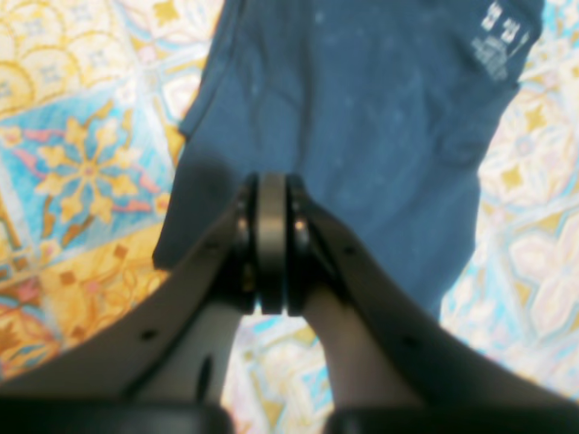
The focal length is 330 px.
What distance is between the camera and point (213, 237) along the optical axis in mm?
86

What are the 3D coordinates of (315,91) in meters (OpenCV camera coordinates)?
(0.016, -0.079, 0.209)

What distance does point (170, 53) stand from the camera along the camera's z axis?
19.6cm

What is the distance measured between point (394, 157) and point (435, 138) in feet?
0.10

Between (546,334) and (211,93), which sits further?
(546,334)

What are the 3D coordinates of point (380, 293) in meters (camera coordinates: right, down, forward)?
(0.019, 0.016, 0.069)

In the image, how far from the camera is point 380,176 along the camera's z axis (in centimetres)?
21.4

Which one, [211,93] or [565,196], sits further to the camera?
[565,196]

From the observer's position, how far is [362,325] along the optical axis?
0.204 ft

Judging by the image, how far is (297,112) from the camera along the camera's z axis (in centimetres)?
20.7

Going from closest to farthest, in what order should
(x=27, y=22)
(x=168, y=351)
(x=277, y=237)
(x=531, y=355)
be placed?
(x=168, y=351)
(x=277, y=237)
(x=27, y=22)
(x=531, y=355)

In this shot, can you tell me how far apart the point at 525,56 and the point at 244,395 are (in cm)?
29.0

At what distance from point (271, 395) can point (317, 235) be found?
15.5 centimetres

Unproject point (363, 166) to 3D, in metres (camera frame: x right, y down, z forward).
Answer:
(0.047, -0.032, 0.213)

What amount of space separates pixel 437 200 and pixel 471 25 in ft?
0.40

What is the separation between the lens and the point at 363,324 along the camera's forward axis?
0.204ft

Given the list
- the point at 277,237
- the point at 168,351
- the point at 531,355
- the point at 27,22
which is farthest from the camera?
the point at 531,355

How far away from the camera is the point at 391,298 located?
67 mm

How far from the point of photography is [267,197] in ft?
0.33

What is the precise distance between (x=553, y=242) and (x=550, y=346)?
0.238 ft

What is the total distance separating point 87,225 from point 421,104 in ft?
0.72

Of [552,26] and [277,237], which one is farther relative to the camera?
[552,26]

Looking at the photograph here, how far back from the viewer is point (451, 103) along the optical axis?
0.22 m
